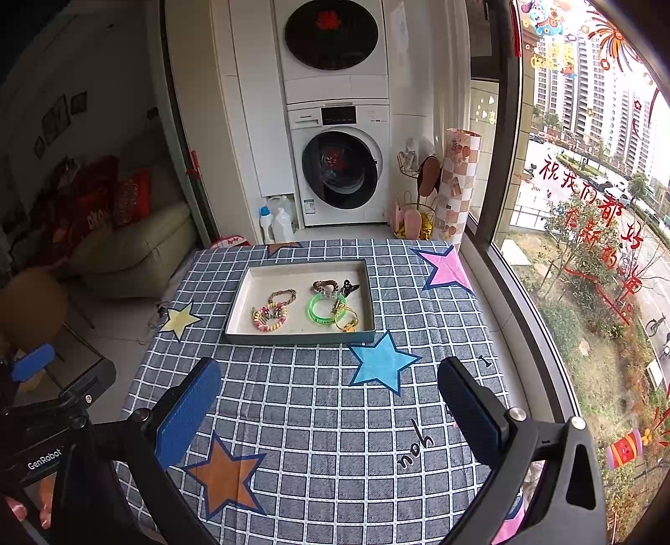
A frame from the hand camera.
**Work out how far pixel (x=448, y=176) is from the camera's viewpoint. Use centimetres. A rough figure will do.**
Around 103 cm

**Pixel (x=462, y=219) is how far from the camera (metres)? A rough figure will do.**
Around 1.15 m

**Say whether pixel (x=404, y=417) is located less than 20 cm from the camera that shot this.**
No

